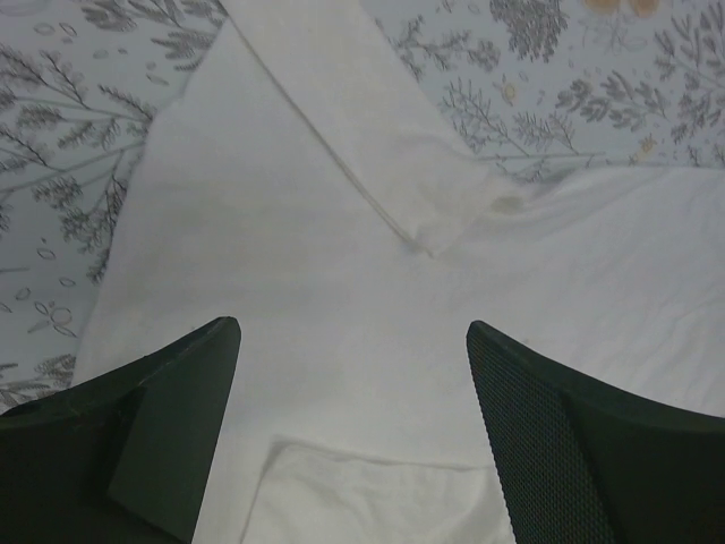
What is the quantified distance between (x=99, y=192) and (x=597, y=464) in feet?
0.700

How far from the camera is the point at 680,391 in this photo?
0.391 metres

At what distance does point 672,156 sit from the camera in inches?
13.21

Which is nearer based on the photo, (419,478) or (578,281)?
(419,478)

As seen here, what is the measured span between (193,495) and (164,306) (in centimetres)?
12.7

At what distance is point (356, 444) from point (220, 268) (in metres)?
0.137

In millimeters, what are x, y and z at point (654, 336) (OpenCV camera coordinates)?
(249, 49, 363)

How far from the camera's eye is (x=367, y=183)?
0.810 ft

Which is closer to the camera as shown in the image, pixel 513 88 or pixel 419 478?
pixel 513 88

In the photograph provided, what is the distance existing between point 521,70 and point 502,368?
22.8cm

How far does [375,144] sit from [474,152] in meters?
0.066

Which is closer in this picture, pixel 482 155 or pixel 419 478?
pixel 482 155

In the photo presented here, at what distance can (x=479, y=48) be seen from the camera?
25.8 cm

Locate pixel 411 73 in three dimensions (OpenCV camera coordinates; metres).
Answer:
(0.032, -0.113, 0.246)

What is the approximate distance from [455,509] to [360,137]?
262 millimetres

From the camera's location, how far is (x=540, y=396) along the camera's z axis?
0.296ft

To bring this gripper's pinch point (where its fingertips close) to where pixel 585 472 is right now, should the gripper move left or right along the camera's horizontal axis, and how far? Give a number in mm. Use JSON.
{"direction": "right", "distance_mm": 40}

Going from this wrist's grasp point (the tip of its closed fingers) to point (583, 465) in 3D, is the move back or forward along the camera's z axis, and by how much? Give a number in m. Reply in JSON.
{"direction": "back", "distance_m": 0.076}

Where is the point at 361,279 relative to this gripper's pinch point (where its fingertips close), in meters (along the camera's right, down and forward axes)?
(0.006, -0.016, 0.107)

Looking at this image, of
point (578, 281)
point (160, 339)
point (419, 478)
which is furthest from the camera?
point (578, 281)

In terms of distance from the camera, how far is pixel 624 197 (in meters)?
0.323

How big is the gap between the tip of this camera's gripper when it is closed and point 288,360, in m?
0.109

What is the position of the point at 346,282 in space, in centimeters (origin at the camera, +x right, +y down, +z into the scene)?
(-0.4, 0.4, 25.3)

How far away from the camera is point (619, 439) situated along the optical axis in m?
0.063

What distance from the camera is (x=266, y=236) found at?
23.2cm

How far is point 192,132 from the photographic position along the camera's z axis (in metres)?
0.210

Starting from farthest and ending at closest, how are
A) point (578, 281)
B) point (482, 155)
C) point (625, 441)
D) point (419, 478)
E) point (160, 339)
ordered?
point (578, 281), point (419, 478), point (482, 155), point (160, 339), point (625, 441)
